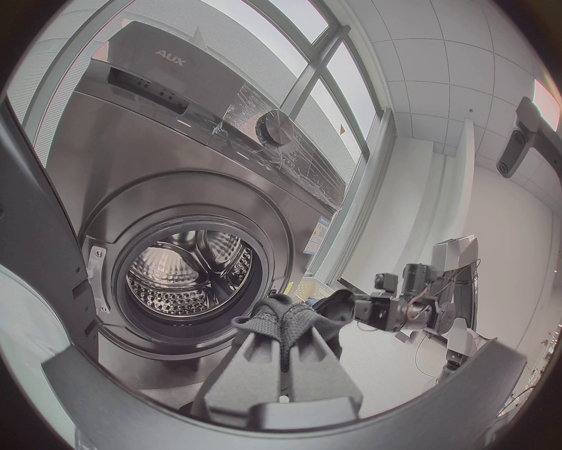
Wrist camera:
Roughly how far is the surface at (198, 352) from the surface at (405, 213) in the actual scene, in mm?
approx 2743 mm
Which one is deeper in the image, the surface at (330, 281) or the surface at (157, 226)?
I think the surface at (330, 281).
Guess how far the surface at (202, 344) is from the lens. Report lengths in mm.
It's 294 mm away.
